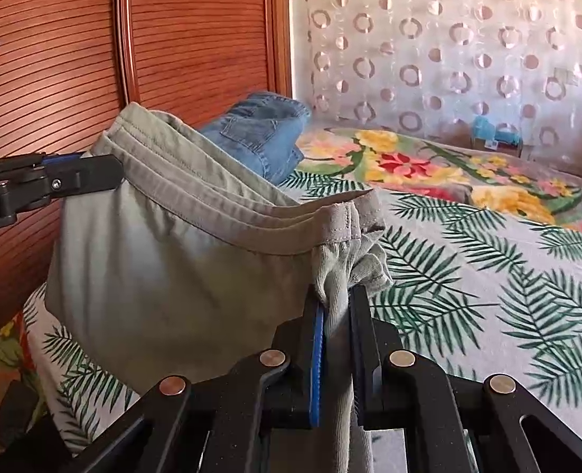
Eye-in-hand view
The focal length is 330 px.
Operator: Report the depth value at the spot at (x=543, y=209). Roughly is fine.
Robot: 32 inches
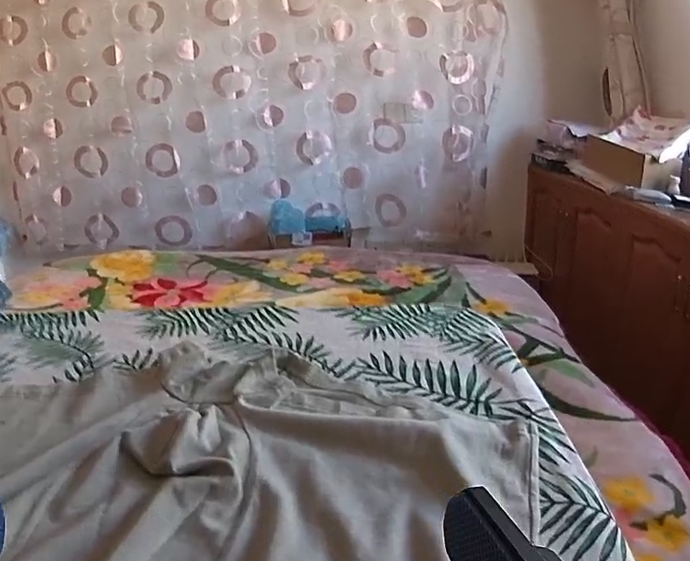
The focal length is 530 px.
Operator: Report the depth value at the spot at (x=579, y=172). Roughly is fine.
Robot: 70 inches
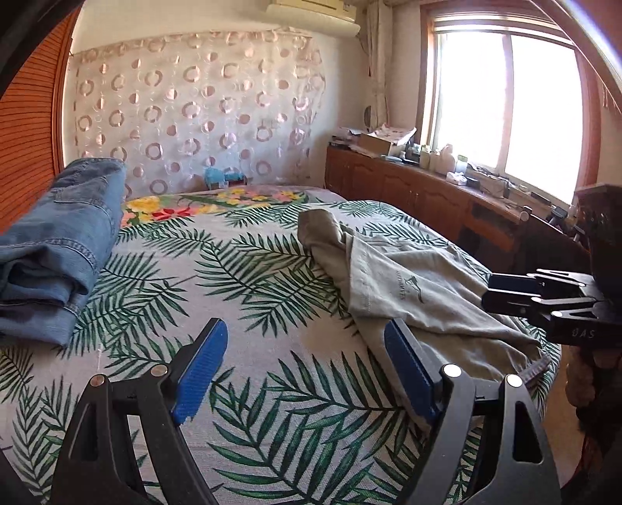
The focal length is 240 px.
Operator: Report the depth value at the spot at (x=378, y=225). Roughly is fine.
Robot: 15 inches
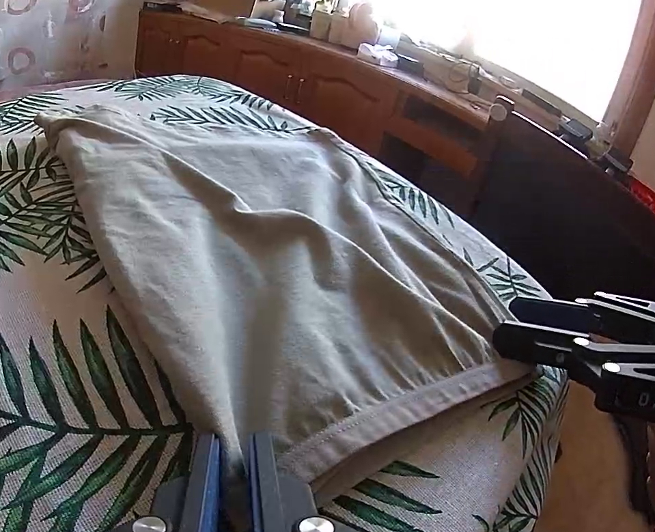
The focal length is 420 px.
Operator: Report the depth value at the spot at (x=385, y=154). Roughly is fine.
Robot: 53 inches
